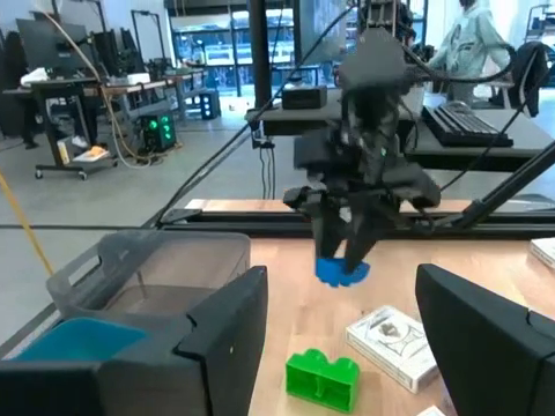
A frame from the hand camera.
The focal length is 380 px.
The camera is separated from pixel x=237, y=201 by 31.1in.
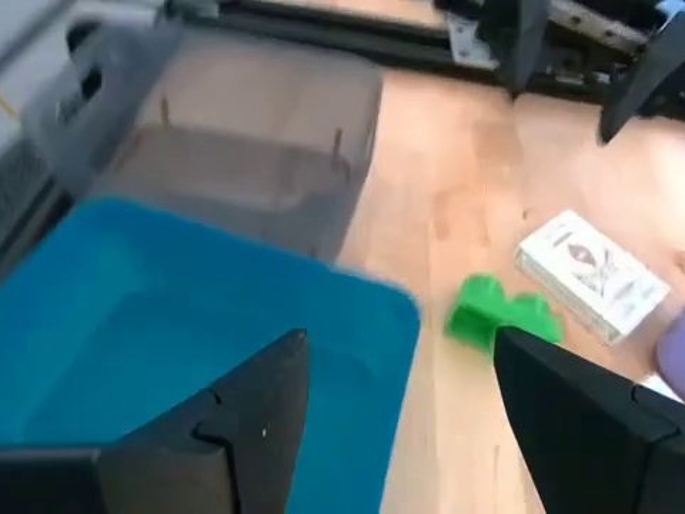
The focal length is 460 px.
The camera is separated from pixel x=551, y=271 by 12.4in.
